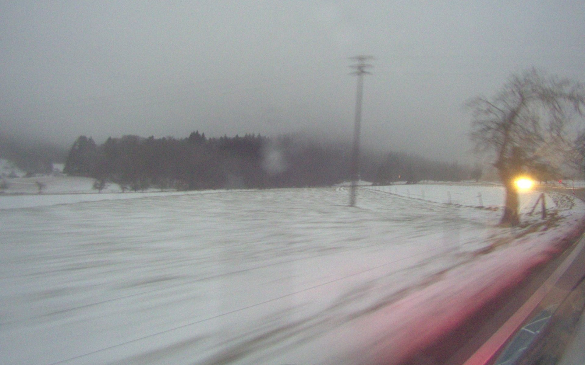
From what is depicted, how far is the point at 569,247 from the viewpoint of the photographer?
25.2ft

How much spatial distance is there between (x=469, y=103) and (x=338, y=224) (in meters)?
10.6

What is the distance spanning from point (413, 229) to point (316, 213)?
8788 mm

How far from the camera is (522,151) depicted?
14.1 metres

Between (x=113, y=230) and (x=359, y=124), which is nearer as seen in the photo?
(x=113, y=230)

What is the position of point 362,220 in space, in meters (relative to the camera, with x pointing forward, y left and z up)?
(14.72, -3.58, -1.92)

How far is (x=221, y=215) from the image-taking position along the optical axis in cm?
1807

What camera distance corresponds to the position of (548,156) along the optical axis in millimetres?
12541

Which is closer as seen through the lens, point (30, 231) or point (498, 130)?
point (30, 231)

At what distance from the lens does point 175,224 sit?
1453cm

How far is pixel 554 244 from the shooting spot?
25.1ft

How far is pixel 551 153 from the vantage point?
13.1 meters

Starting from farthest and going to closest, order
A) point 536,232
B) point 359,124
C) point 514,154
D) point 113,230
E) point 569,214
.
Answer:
point 359,124, point 569,214, point 514,154, point 113,230, point 536,232

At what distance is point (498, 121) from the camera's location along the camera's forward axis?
1647 centimetres

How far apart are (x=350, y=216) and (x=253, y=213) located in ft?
19.7

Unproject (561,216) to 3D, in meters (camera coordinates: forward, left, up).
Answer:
(14.61, -13.20, -1.72)

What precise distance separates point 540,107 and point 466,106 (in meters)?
4.12

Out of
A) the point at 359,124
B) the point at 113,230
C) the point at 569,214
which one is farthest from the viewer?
the point at 359,124

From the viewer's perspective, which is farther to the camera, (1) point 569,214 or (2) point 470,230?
(1) point 569,214

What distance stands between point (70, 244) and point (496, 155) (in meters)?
19.7

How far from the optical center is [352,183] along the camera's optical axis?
2635 centimetres

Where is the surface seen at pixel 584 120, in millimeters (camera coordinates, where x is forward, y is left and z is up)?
(12329, -12053, 2311)

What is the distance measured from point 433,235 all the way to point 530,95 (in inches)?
429
